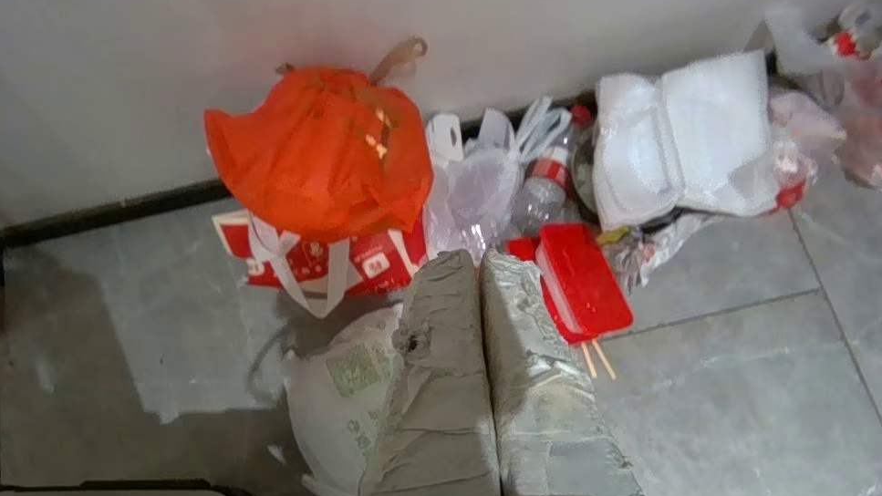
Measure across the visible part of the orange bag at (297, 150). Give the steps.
Physical size ≈ 23.2 cm
Opposite edges: (215, 163), (424, 132)
Apparent size = √((424 - 215)² + (163 - 132)²) = 211 px
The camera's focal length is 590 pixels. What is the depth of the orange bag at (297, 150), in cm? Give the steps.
Distance from the camera = focal length · physical size / apparent size = 590 · 23.2 / 211 = 64.9 cm
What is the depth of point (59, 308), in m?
0.894
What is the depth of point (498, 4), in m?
0.681
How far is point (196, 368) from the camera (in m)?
0.859
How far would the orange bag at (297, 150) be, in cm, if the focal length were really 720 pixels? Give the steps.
Distance from the camera = focal length · physical size / apparent size = 720 · 23.2 / 211 = 79.2 cm
